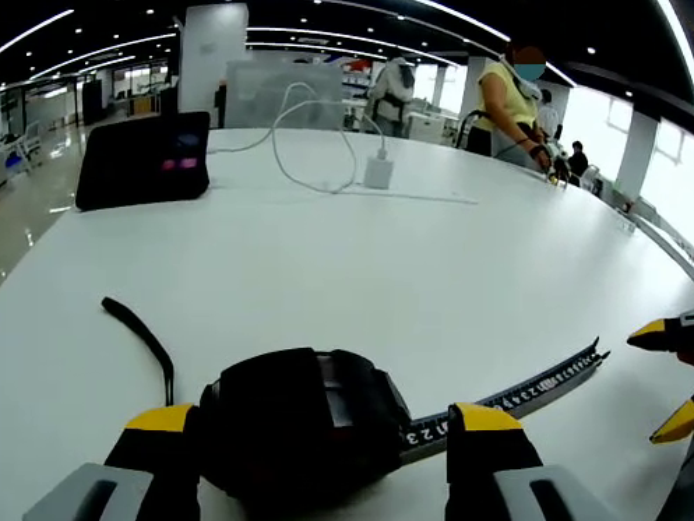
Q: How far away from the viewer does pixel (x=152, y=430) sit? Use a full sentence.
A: The range from the camera to pixel (x=152, y=430) is 72 millimeters.
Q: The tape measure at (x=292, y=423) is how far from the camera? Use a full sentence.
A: Looking through the camera, the tape measure at (x=292, y=423) is about 78 millimeters away.
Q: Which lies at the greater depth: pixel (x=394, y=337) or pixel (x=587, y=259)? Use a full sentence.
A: Comparing how far pixel (x=394, y=337) and pixel (x=587, y=259) are from the camera, the farther is pixel (x=587, y=259).
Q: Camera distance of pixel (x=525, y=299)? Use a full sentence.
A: From the viewpoint of this photo, pixel (x=525, y=299) is 302 millimeters away.
